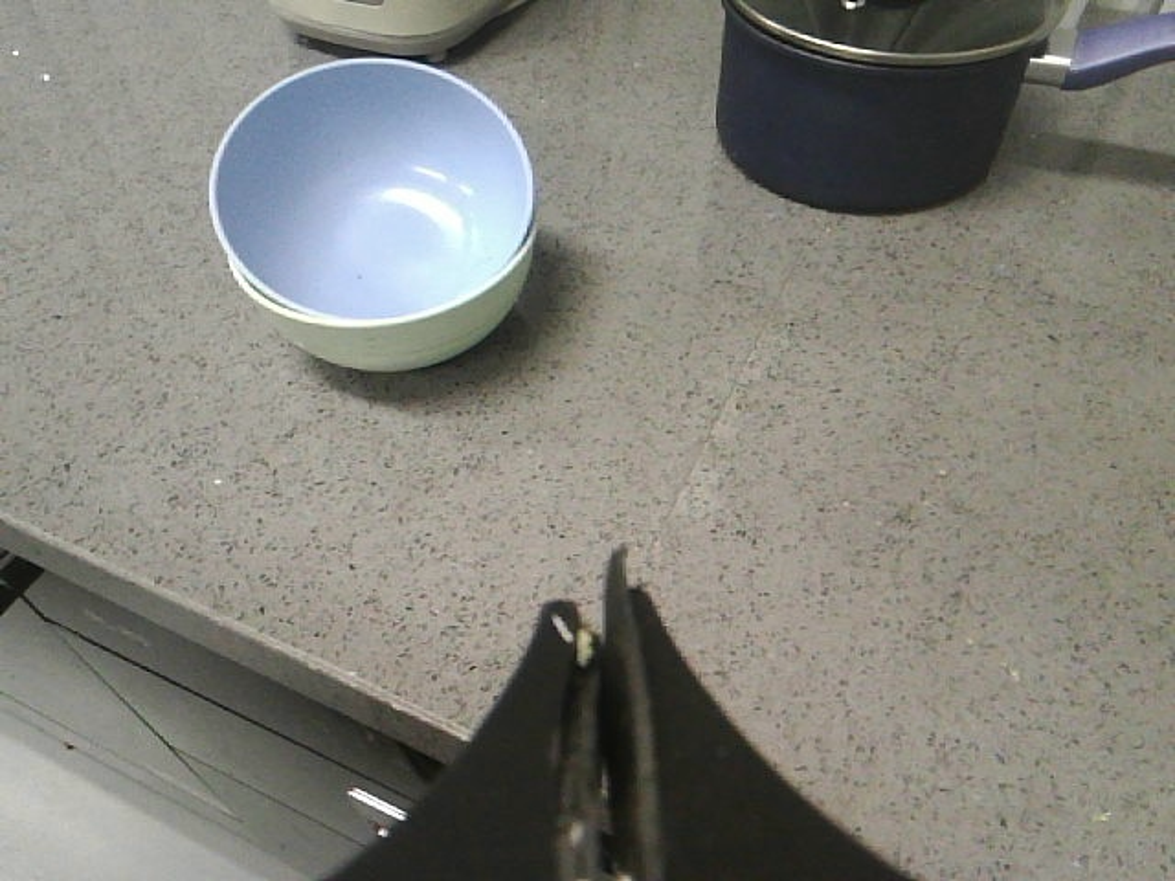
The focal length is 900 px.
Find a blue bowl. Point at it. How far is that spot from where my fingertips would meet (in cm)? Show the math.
Where the fingertips would meet: pixel (605, 667), depth ≈ 11.7 cm
Blue bowl: pixel (373, 182), depth ≈ 42.9 cm
Ahead = object depth − fingertip depth = 42.9 − 11.7 = 31.2 cm
Right of the fingertips ≈ -10.2 cm
Down from the fingertips ≈ -14.4 cm
Total distance = √(ahead² + right² + down²) = √(31.2² + (-10.2)² + (-14.4)²) = 35.8 cm
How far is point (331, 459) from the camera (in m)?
0.380
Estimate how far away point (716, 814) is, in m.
0.068
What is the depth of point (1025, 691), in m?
0.305
